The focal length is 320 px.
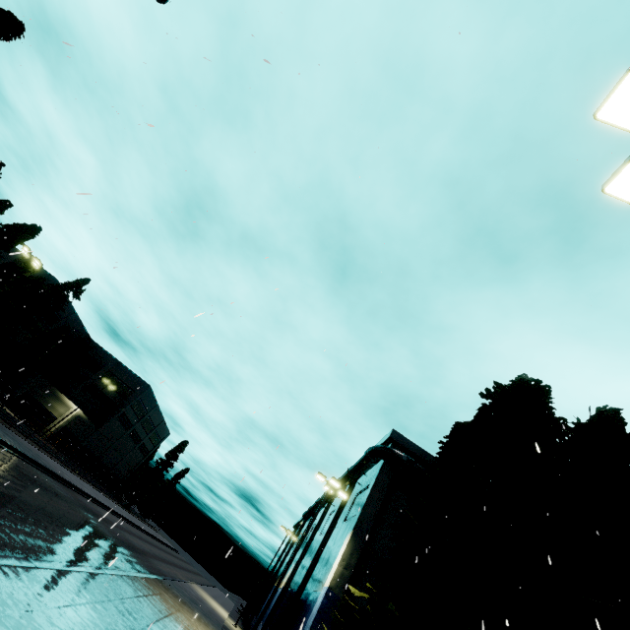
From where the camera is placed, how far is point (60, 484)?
24.1 meters

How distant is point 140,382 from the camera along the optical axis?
57625 millimetres

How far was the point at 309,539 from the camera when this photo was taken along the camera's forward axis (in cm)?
3600

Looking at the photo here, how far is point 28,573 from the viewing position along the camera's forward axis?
7090mm

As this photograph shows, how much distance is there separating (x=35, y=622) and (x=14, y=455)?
19776 millimetres

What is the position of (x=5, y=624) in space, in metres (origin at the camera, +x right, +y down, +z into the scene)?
(-4.94, 4.94, 5.03)

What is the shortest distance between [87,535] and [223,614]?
24971 mm

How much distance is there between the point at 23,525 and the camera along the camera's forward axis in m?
10.5

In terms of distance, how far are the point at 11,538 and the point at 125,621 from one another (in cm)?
405

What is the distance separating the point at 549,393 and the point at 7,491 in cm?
2261

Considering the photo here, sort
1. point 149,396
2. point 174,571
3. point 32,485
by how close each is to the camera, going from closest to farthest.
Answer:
point 32,485, point 174,571, point 149,396

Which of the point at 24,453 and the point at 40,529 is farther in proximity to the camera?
the point at 24,453

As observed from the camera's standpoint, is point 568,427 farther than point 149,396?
No

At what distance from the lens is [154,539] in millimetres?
50250

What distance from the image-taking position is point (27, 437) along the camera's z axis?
27.7 meters

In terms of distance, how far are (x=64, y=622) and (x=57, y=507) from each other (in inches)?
550

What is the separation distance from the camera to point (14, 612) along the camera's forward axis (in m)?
5.47

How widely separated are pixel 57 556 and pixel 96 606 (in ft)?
11.1

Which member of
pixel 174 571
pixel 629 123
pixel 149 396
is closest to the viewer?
pixel 629 123

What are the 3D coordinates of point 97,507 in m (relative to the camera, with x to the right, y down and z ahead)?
(-20.74, 18.39, 30.09)

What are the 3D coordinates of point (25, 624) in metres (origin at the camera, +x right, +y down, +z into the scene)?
(-4.99, 5.33, 5.42)

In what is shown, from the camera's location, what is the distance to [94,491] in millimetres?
37406

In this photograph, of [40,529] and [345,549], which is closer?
[40,529]
